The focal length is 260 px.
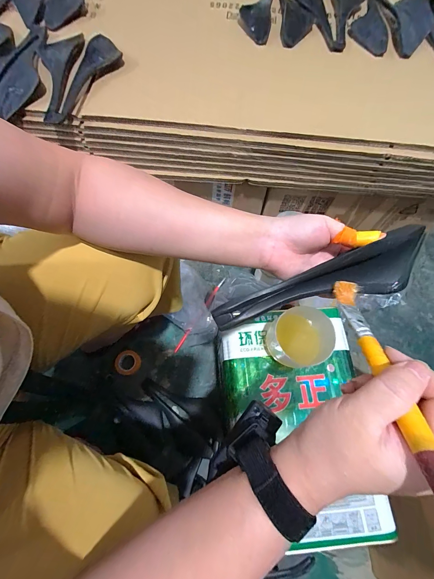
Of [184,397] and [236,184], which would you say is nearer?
[236,184]

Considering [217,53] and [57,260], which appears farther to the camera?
[217,53]

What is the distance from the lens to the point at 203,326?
0.656 metres

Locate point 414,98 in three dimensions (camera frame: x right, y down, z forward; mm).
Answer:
(403, -389, 530)

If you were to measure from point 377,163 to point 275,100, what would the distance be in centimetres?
27.8

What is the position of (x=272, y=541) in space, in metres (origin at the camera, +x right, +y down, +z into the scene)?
(0.036, 0.161, 0.166)

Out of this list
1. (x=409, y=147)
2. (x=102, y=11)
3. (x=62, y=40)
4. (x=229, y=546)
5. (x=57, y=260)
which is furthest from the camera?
(x=102, y=11)

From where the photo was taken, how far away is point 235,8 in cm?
54.1

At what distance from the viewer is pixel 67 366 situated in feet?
2.132

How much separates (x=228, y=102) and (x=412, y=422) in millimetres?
642

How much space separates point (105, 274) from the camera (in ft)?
1.105

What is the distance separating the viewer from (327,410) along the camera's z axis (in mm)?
173

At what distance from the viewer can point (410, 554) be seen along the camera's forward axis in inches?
17.35

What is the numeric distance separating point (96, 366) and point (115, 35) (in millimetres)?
712

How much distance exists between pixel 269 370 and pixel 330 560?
45.8cm

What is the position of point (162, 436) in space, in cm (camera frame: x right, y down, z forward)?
(-12.5, 33.8, 59.7)

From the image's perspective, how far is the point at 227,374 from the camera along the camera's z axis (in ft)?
1.503

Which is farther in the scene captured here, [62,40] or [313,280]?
[62,40]

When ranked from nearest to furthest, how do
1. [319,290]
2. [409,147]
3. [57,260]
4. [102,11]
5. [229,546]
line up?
[229,546] → [319,290] → [57,260] → [409,147] → [102,11]

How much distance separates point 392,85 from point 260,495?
731 millimetres

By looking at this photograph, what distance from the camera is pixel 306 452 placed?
17.5cm

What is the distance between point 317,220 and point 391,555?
63.0 centimetres

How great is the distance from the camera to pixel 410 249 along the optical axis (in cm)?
24.4
